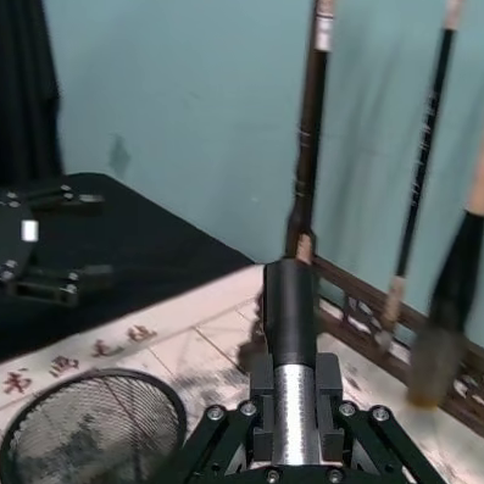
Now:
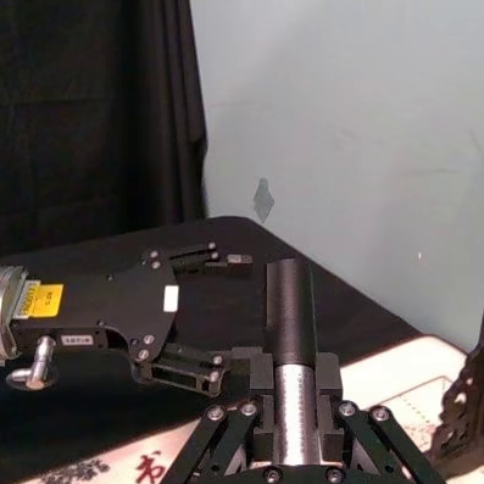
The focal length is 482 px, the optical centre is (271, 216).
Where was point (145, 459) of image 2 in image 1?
[12, 375]
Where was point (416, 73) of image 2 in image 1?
[246, 43]
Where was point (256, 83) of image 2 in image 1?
[108, 42]
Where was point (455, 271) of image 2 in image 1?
[279, 209]
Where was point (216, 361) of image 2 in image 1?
[72, 277]
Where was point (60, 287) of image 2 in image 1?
out of view
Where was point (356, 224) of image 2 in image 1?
[203, 175]
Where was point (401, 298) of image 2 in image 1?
[241, 235]
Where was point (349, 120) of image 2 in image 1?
[193, 81]
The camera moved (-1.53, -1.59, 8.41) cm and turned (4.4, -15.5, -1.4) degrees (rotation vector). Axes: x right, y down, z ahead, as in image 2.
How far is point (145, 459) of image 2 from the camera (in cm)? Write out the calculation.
Same point in image 1: (12, 375)
Lens distortion: small
With the camera's turn undone = (12, 375) rotated by (-4.4, 15.5, 1.4) degrees = (154, 395)
Disparity in y = 395 - 459 = -64 px
Pixels from centre = 395 - 216 = 179 px
Depth = (focal length * move down - pixels from centre * move ahead) / disparity = (482 * (-1.59) - 179 * 8.41) / (-64) = (-766.38 - 1505.39) / (-64) = -2271.77 / (-64) = 35.5 cm
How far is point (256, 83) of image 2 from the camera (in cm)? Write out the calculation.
Same point in image 1: (108, 42)
Lens distortion: small
With the camera's turn undone = (108, 42) rotated by (-4.4, 15.5, 1.4) degrees = (250, 88)
Disparity in x = 250 - 256 = -6 px, too small to triangulate
Depth by eye ~ 73.0 cm
